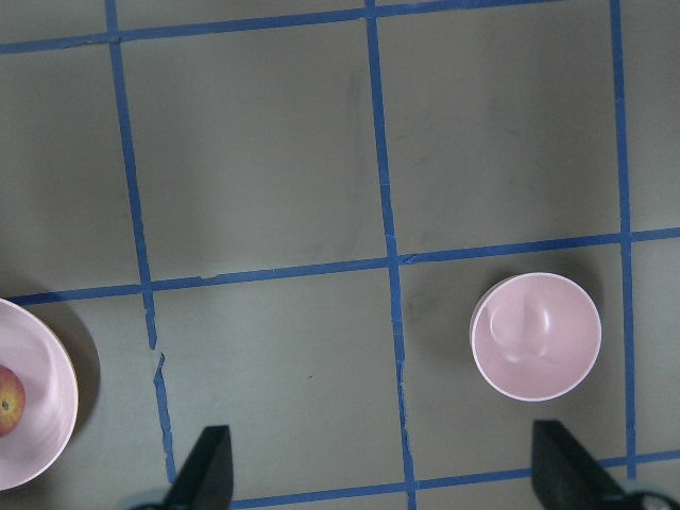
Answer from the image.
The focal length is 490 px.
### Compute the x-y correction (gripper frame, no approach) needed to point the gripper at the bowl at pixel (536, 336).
18.2cm right / 5.8cm down

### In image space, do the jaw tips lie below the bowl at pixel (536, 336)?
yes

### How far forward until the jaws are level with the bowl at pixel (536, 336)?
33.9cm

